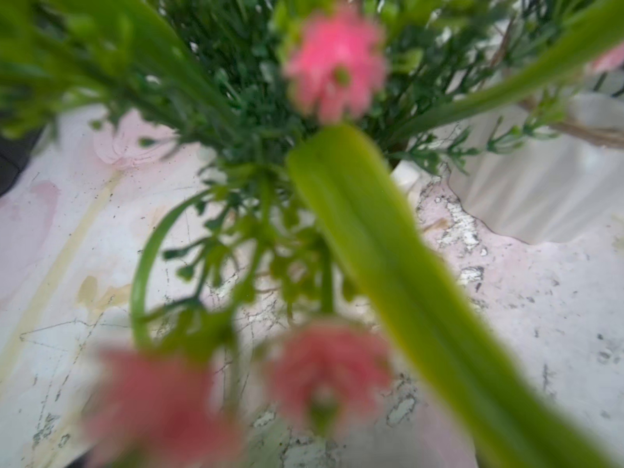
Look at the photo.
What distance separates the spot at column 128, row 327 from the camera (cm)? About 15.2 centimeters.
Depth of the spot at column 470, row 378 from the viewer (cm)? That's 5.3 centimeters.
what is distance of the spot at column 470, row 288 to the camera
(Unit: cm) Close to 13.5 centimeters.
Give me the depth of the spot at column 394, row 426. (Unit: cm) The depth is 11.2 centimeters.
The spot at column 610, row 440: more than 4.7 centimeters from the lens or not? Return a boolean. true
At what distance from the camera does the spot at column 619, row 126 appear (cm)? Maybe 9.0 centimeters.
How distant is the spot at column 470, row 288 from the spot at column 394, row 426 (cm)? approx 7.4 centimeters
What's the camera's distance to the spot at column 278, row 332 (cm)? It's roughly 13.9 centimeters from the lens.
